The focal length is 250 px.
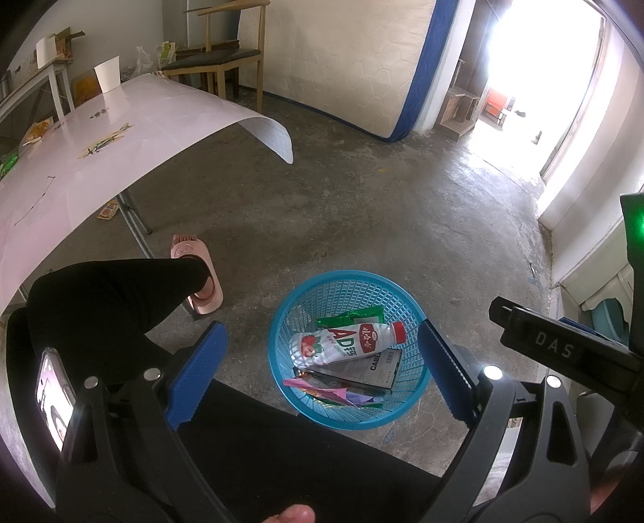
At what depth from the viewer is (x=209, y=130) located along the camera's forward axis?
0.498 feet

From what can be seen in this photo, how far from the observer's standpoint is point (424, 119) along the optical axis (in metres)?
1.186

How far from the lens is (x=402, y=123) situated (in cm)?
103.8

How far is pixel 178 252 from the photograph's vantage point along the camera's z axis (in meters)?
0.562

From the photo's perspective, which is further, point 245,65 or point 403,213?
point 245,65

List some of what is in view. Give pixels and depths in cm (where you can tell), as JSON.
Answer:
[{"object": "flat box", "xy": [374, 370], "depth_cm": 37.1}, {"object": "capped drink bottle", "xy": [346, 342], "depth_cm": 37.4}, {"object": "blue basket", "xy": [282, 318], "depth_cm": 34.6}, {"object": "table", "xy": [121, 133]}, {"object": "paper cup", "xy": [108, 75]}]

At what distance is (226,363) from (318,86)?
1.358 meters

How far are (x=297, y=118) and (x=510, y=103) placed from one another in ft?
10.661

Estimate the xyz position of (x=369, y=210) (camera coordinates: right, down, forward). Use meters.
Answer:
(0.154, -0.156, 0.811)

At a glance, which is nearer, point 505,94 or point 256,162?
point 256,162

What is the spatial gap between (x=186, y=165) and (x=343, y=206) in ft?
2.206

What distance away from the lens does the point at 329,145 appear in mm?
1041

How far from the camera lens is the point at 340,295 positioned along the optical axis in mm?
438

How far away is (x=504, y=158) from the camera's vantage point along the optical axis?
1.410 meters

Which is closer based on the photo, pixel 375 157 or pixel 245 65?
pixel 375 157

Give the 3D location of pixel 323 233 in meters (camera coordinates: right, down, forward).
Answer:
(-0.001, -0.070, 0.726)

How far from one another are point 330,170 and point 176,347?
795 mm

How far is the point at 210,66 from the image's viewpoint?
0.673m
